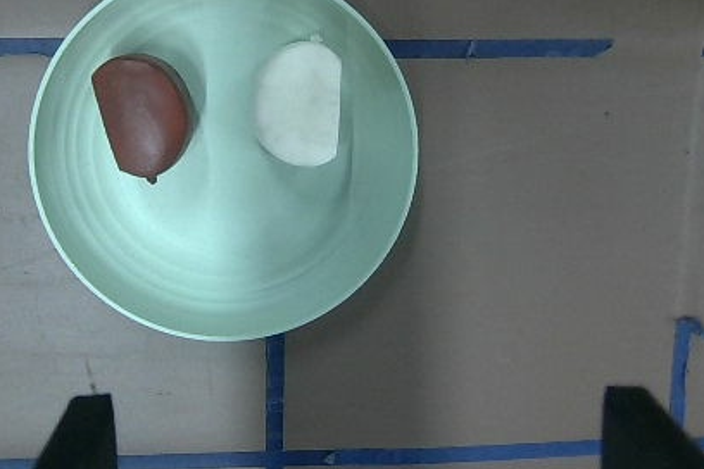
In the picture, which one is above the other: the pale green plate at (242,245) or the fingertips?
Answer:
The pale green plate at (242,245) appears above the fingertips in the picture.
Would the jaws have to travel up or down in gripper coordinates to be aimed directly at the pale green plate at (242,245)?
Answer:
It's down.
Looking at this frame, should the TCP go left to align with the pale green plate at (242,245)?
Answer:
yes
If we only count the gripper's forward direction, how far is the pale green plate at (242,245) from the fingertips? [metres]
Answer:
0.28 m more.
